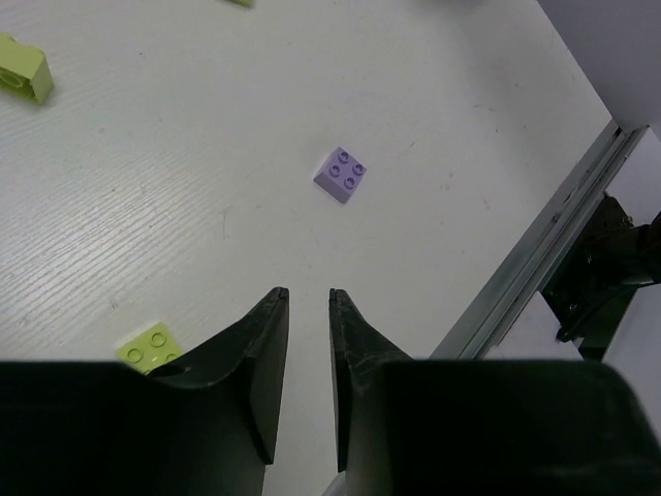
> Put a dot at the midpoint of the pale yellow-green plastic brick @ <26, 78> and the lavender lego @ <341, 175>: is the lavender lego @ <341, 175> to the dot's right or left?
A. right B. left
A
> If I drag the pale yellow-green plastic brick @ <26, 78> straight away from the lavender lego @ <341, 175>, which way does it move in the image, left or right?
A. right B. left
B
